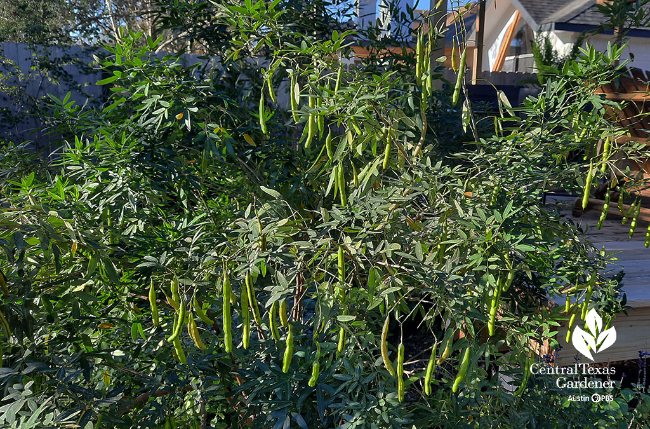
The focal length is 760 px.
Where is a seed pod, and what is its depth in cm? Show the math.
Location: (227, 315)
Edges: (224, 272), (228, 352)
Size in the image = sqrt((228 - 224)^2 + (352 - 272)^2) = 80 px
Real size: about 15.0 cm
Depth = focal length * real size / size in the image = 760 * 15.0 / 80 = 142.5 cm
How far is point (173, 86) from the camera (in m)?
1.777
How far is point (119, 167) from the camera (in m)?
1.774
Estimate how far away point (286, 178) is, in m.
1.983
